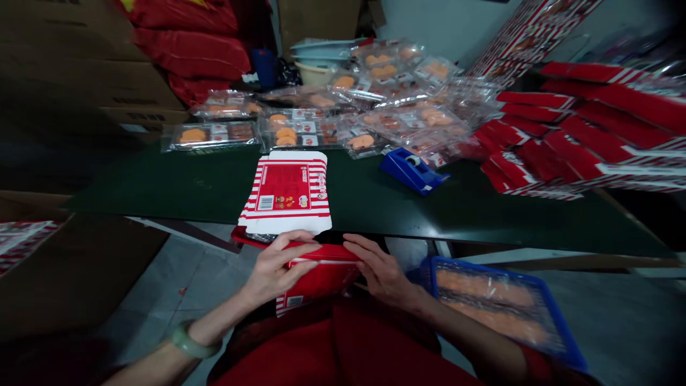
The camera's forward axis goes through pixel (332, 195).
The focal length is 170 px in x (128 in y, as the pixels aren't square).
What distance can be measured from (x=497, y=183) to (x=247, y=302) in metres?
0.626

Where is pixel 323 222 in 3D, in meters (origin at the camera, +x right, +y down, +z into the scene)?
(-0.017, 0.065, 0.307)

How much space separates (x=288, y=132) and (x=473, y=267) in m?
1.051

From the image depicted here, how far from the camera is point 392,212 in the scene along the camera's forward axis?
0.357m

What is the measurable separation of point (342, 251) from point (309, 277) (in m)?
0.078

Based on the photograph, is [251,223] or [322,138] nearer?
[251,223]

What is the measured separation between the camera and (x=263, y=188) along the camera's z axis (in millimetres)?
350

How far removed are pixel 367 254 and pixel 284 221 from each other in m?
0.158

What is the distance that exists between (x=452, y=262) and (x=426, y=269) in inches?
4.78

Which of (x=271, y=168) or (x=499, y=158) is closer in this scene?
(x=271, y=168)

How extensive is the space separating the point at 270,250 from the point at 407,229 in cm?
25.4

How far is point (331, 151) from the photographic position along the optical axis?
0.468 meters

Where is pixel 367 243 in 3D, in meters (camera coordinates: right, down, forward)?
(0.050, 0.091, 0.245)

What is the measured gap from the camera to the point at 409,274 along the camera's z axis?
86.0 centimetres

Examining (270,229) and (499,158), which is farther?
(499,158)

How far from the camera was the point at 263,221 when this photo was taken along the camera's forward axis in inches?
11.94

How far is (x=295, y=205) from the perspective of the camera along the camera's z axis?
1.084ft

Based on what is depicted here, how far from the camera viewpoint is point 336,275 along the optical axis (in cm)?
26.4

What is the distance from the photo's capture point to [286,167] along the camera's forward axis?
0.400m

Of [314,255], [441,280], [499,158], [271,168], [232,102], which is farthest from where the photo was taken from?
[441,280]

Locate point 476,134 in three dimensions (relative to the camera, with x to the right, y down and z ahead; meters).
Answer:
(0.450, -0.250, 0.532)

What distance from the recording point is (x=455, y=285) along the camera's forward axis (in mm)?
734

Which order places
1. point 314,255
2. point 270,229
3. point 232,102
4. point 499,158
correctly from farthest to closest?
point 232,102 > point 499,158 > point 270,229 > point 314,255
